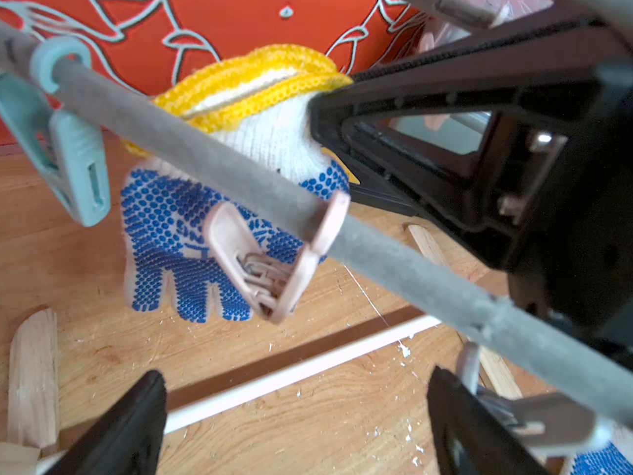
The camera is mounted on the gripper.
**Tell me the sideways offset of the blue-dotted palm at (170, 228) relative to the end effector. Report lengths in cm.**
5.0 to the left

**Tell me the sideways offset of the pale teal plastic clip at (63, 156) relative to the end effector. Report lengths in cm.**
6.6 to the left

**How far up or down in the gripper frame must the TCP shift to be aligned with the blue-dotted palm at (170, 228)? Report lengths in cm.**
1.7 up

**Tell me how far into the scene the blue-dotted palm at (170, 228) sits, measured from the camera. Report lengths in cm. Just the number.**
13.3

